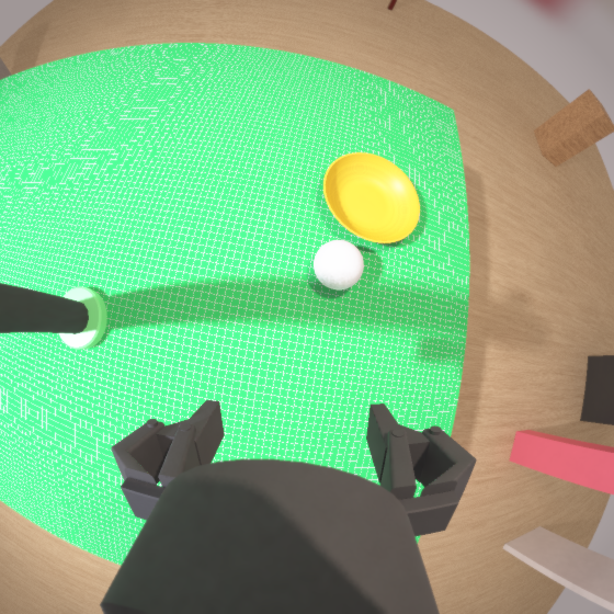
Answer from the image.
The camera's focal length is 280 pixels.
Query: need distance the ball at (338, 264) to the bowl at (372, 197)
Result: about 17.1 centimetres
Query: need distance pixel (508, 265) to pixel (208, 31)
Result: about 245.7 centimetres
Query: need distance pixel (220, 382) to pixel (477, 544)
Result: about 192.0 centimetres
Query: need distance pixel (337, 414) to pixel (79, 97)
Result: about 83.7 centimetres
